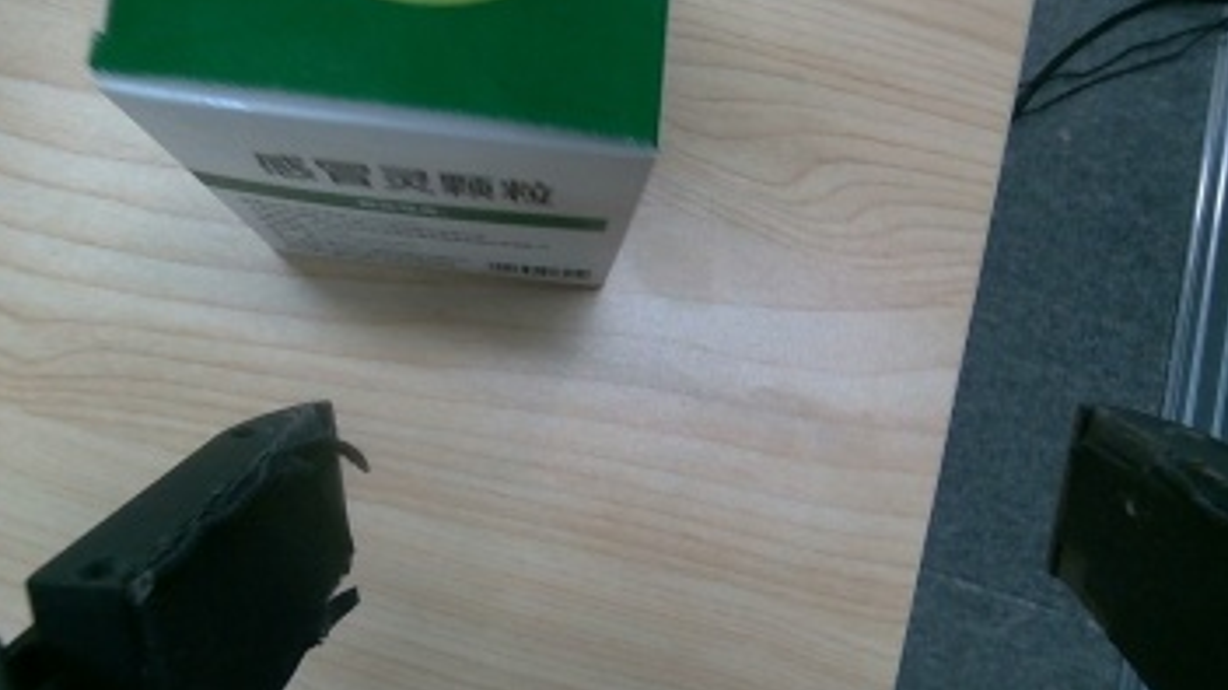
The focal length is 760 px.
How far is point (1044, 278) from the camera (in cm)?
87.3
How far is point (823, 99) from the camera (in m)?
0.195
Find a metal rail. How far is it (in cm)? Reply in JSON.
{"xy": [1198, 373], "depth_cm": 89.2}
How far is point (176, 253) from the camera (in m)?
0.168
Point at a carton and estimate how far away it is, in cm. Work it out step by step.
Pixel: (404, 127)
Endpoints: (141, 127), (659, 127)
Size in pixels = 659 − 141 = 518 px
Actual size ≈ 7.5 cm
Depth = focal length × actual size / size in pixels = 760 × 7.5 / 518 = 11.0 cm
